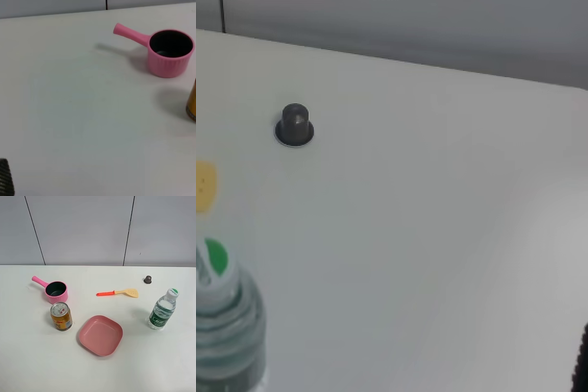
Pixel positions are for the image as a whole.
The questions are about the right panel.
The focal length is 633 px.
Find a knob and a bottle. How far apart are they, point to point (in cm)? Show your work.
Knob: at (295, 125), depth ≈ 55.1 cm
Bottle: at (218, 326), depth ≈ 33.5 cm
Gap across the image ≈ 14.0 cm
Depth gap = 55.1 - 33.5 = 21.6 cm
Straight-line distance = √(gap across the image² + depth gap²) = √(14.0² + 21.6²) = 25.7 cm
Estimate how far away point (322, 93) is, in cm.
60.4
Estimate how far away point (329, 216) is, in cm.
53.4
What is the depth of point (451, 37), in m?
0.632
